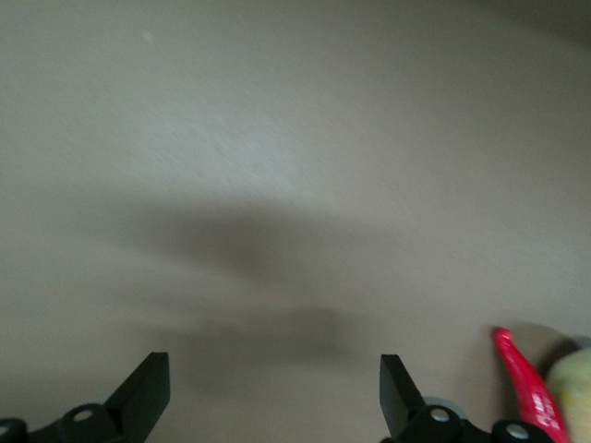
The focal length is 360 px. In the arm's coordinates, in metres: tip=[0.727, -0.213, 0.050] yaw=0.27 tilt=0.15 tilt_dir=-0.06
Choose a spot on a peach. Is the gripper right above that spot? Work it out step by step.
Peach: pixel (572, 387)
Spot straight below the gripper: (268, 314)
Gap right in the picture ≈ 0.177 m
Gap up in the picture ≈ -0.045 m
Picture right, in the arm's axes = (cos(yaw), sin(yaw)) = (cos(0.27), sin(0.27)) = (0.964, 0.267)
Picture up, in the arm's axes = (-sin(yaw), cos(yaw)) = (-0.267, 0.964)
Move = gap right · picture right + gap up · picture up = 0.177 · (0.964, 0.267) + (-0.045) · (-0.267, 0.964) = (0.183, 0.004) m
Goal = tip + move = (0.727, -0.213) + (0.183, 0.004) = (0.910, -0.209) m
Length of the move = √(0.183² + 0.004²) = 0.183 m
Lined up (within 0.02 m)? 0.183 ≥ 0.02, so no
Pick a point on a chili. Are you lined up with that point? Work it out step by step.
Chili: pixel (526, 378)
Spot straight below the gripper: (268, 314)
Gap right in the picture ≈ 0.154 m
Gap up in the picture ≈ -0.041 m
Picture right, in the arm's axes = (cos(yaw), sin(yaw)) = (cos(0.27), sin(0.27)) = (0.964, 0.267)
Picture up, in the arm's axes = (-sin(yaw), cos(yaw)) = (-0.267, 0.964)
Move = gap right · picture right + gap up · picture up = 0.154 · (0.964, 0.267) + (-0.041) · (-0.267, 0.964) = (0.159, 0.002) m
Goal = tip + move = (0.727, -0.213) + (0.159, 0.002) = (0.886, -0.211) m
Length of the move = √(0.159² + 0.002²) = 0.159 m
Lined up (within 0.02 m)? 0.159 ≥ 0.02, so no
